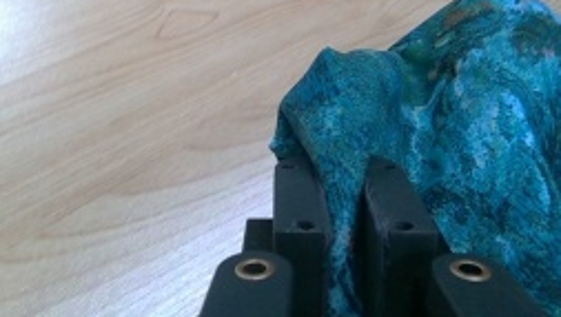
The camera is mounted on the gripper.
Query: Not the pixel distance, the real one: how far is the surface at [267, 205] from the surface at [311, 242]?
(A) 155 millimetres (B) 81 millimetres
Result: B
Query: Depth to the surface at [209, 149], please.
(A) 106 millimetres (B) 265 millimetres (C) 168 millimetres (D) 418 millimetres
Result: C
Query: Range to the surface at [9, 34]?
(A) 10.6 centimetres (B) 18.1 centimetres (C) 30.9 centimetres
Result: B
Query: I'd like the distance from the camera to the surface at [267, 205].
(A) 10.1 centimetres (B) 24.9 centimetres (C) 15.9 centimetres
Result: C
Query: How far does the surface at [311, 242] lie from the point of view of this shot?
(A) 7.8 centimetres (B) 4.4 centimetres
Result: A
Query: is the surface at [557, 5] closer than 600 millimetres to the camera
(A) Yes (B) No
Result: A
